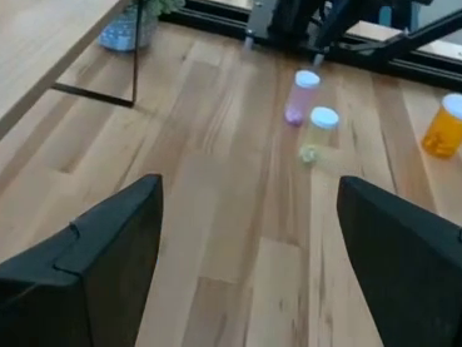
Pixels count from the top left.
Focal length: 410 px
Suppose a hand presses on the camera-view left side of the small pale bottle at pixel x=323, y=125 and shoves it sideways; will the small pale bottle at pixel x=323, y=125 go away from the gripper or toward the gripper?
Answer: away from the gripper
If the pink bottle at pixel x=307, y=79 were pushed a little toward the right edge of the frame, would it get farther from the centre?
Answer: yes
